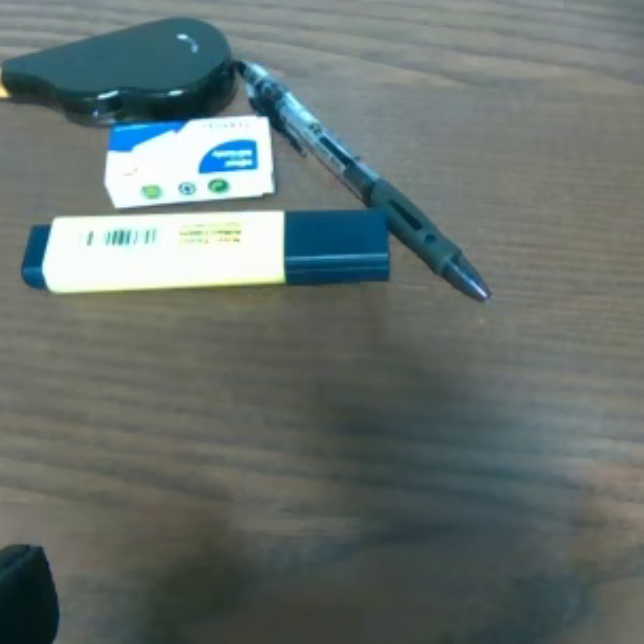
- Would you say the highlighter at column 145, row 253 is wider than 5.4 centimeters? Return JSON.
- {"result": false}
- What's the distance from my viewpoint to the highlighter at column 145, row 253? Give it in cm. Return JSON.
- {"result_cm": 21.5}
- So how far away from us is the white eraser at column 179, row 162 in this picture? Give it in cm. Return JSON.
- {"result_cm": 23.3}
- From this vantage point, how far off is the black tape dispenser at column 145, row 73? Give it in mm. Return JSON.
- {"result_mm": 253}
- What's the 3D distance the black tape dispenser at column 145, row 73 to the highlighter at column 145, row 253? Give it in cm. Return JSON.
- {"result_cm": 8.3}
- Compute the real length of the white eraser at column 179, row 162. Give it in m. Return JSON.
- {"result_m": 0.055}
